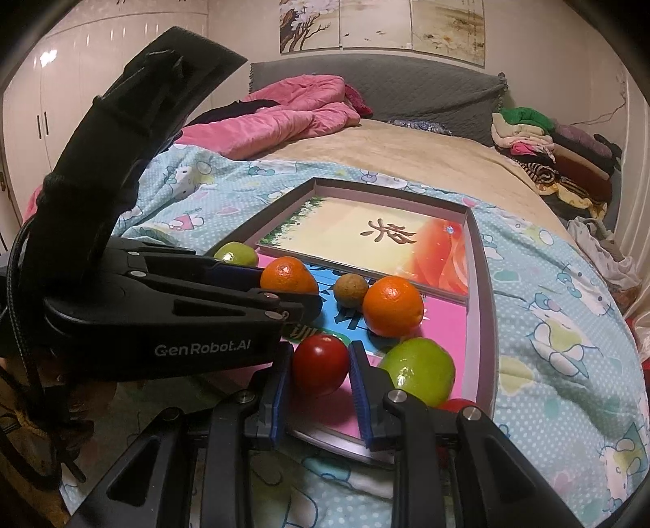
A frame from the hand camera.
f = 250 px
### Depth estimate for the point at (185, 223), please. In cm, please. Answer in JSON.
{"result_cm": 28.6}

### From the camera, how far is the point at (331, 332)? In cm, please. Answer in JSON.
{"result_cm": 16.9}

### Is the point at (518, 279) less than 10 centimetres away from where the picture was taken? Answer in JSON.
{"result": false}

